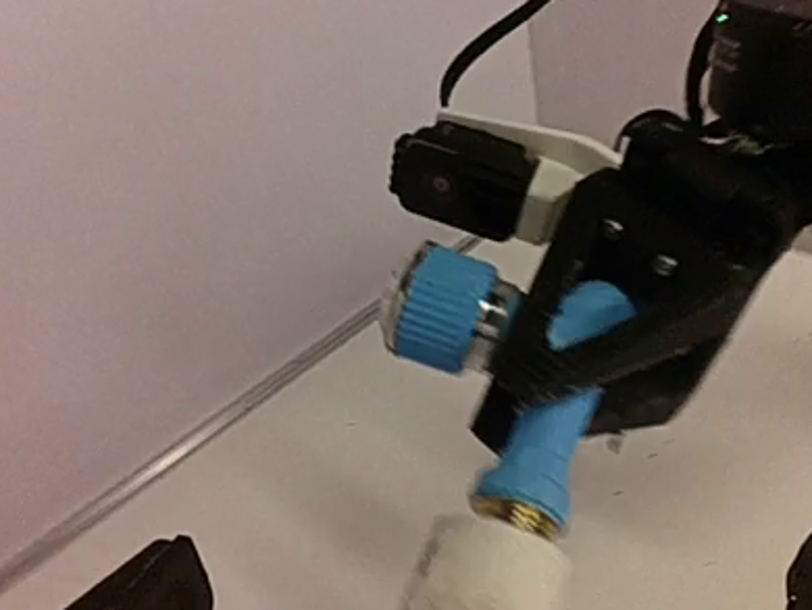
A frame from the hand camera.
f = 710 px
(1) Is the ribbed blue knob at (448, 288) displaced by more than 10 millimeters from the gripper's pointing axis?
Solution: yes
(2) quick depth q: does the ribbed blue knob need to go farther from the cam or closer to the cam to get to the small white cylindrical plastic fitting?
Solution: closer
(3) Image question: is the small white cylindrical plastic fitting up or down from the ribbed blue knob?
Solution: down
